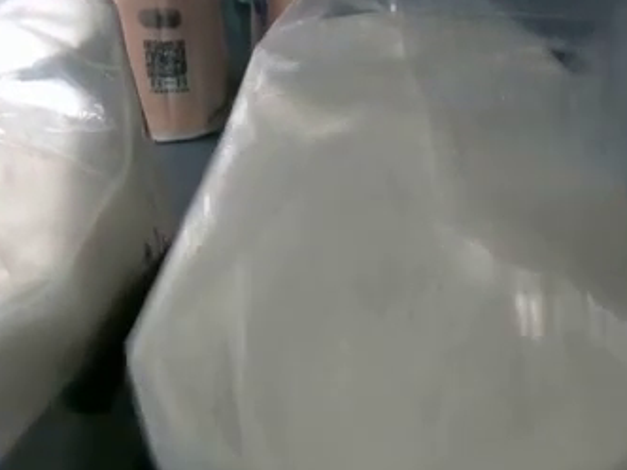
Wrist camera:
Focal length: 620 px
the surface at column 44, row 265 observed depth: 8.9 cm
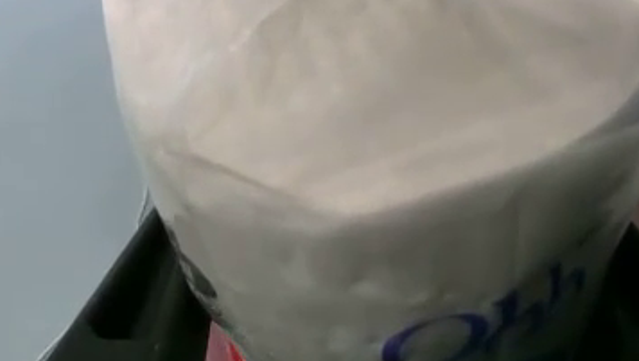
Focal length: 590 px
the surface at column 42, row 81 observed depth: 161.1 cm
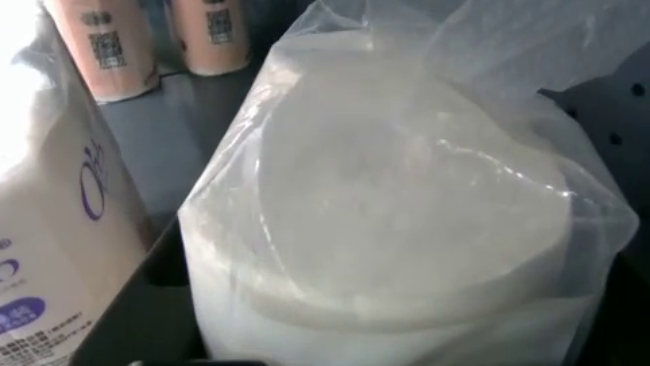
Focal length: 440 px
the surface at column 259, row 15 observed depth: 51.8 cm
